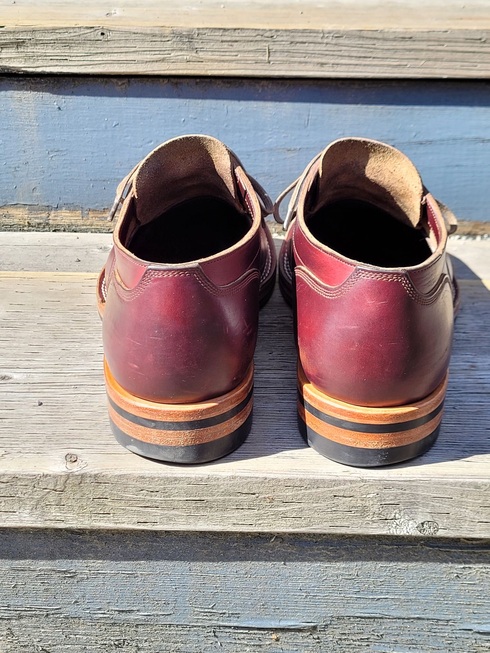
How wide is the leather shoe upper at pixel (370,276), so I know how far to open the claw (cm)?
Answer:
About 8.5 centimetres.
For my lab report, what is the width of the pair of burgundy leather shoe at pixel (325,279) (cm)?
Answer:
Looks like 17.8 centimetres.
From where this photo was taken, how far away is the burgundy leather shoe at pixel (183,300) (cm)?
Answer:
About 36.6 centimetres.
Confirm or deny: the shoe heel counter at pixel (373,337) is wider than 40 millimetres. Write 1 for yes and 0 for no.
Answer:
1
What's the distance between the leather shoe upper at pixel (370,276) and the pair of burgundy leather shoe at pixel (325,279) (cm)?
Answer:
Roughly 2.8 centimetres.
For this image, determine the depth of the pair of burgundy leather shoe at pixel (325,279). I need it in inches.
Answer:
I'd say 15.2 inches.
